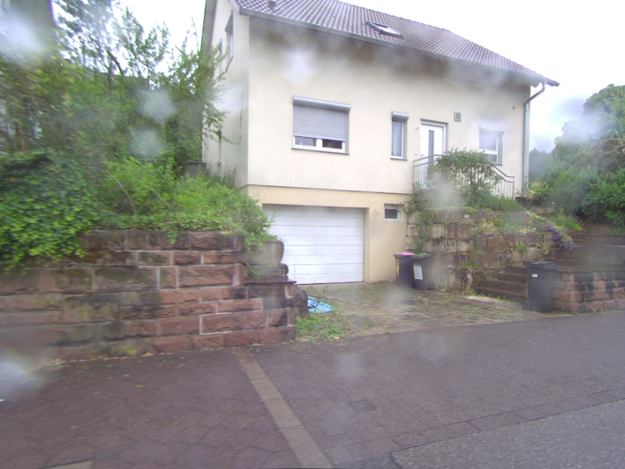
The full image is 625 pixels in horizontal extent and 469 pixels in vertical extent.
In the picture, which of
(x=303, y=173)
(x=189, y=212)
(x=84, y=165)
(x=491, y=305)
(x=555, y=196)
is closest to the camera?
(x=84, y=165)

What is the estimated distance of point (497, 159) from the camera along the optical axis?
13357 mm

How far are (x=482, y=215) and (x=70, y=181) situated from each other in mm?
9860

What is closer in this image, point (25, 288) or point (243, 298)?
point (25, 288)

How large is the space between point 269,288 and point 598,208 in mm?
10977

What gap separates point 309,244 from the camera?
35.7 ft

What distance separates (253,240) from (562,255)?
868 cm

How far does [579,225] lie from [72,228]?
524 inches

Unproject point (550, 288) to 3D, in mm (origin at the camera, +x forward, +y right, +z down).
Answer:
(7483, 4610, 1000)

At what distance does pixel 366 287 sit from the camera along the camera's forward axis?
11.0 meters

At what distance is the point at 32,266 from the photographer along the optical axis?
3.87 metres

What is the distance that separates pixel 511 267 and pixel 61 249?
951 cm

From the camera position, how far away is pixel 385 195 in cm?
1151

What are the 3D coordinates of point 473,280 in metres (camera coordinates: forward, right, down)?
(9.52, 3.96, 1.07)

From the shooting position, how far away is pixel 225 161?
12.2 m

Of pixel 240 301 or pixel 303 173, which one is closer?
pixel 240 301

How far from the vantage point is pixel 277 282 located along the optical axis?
5.91 meters

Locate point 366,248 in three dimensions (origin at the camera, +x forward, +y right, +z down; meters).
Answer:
(11.41, 1.60, 0.40)

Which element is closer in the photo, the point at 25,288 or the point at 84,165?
the point at 25,288

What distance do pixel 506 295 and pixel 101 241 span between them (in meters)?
7.98

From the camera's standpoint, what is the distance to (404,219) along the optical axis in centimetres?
1185

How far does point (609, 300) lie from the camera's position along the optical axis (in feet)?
25.9

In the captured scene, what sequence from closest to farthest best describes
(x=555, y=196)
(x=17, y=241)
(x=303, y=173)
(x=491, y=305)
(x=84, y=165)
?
(x=17, y=241) → (x=84, y=165) → (x=491, y=305) → (x=303, y=173) → (x=555, y=196)
